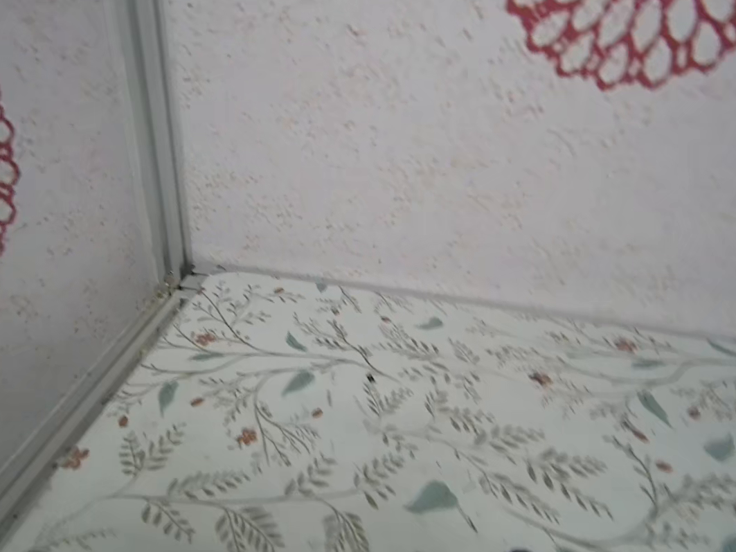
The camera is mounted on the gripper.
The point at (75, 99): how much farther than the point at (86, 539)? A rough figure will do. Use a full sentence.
The point at (75, 99) is more remote from the camera than the point at (86, 539) by 0.12 m.
